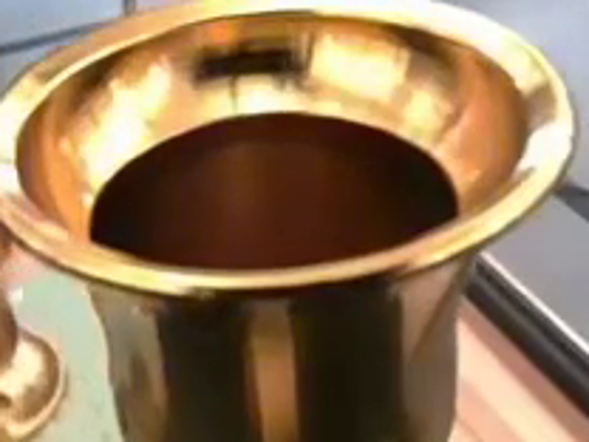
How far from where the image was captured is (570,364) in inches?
22.11

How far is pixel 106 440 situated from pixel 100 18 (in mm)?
2699

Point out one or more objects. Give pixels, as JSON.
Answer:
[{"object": "cup", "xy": [273, 213]}]

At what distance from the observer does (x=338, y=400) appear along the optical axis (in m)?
0.061

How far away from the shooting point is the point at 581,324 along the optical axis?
1.865 meters

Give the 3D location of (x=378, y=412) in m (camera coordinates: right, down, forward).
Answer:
(0.005, 0.013, 0.063)

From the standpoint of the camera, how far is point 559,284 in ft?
6.417

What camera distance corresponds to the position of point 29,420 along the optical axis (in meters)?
0.334

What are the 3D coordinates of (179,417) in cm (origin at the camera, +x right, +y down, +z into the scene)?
(-0.8, 1.4, 6.2)

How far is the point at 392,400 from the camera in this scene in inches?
2.51

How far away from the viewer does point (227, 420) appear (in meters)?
0.061

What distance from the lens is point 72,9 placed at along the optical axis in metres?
2.930
